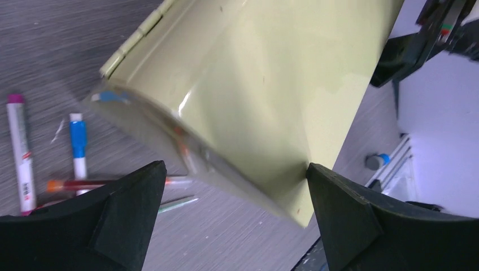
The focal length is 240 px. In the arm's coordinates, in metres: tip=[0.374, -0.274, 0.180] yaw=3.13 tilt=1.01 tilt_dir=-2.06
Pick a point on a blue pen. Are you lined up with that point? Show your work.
Blue pen: pixel (77, 123)
Going straight down, the gripper lands at: (234, 166)
Gap right in the picture ≈ -0.074 m
Gap up in the picture ≈ 0.027 m
Picture right, in the arm's axes = (cos(yaw), sin(yaw)) = (cos(3.13), sin(3.13)) = (-1.000, 0.012)
Picture up, in the arm's axes = (-sin(yaw), cos(yaw)) = (-0.012, -1.000)
Move = gap right · picture right + gap up · picture up = -0.074 · (-1.000, 0.012) + 0.027 · (-0.012, -1.000) = (0.074, -0.028) m
Goal = tip + move = (0.374, -0.274) + (0.074, -0.028) = (0.448, -0.302) m
Length of the move = √(0.074² + (-0.028)²) = 0.079 m
Lined up (within 0.02 m)? 0.079 ≥ 0.02, so no
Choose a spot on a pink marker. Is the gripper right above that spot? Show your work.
Pink marker: pixel (15, 110)
Going straight down, the gripper lands at: (234, 166)
Gap right in the picture ≈ -0.117 m
Gap up in the picture ≈ 0.038 m
Picture right, in the arm's axes = (cos(yaw), sin(yaw)) = (cos(3.13), sin(3.13)) = (-1.000, 0.012)
Picture up, in the arm's axes = (-sin(yaw), cos(yaw)) = (-0.012, -1.000)
Move = gap right · picture right + gap up · picture up = -0.117 · (-1.000, 0.012) + 0.038 · (-0.012, -1.000) = (0.117, -0.039) m
Goal = tip + move = (0.374, -0.274) + (0.117, -0.039) = (0.491, -0.313) m
Length of the move = √(0.117² + (-0.039)²) = 0.123 m
Lined up (within 0.02 m)? 0.123 ≥ 0.02, so no
